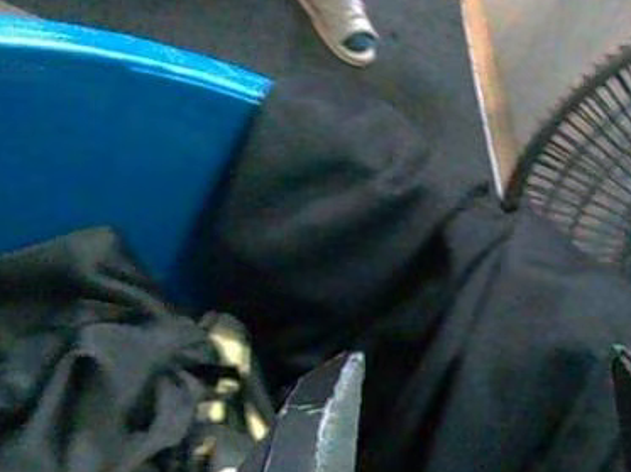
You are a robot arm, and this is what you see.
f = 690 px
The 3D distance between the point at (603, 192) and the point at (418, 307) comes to 10.5 inches.
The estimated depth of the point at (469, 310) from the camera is 8.8 inches.
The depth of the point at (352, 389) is 4.0 inches.
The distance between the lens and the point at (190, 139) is 9.9 inches.
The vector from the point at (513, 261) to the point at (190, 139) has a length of 4.7 inches.
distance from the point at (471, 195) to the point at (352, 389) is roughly 6.4 inches
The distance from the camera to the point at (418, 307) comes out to 9.3 inches.
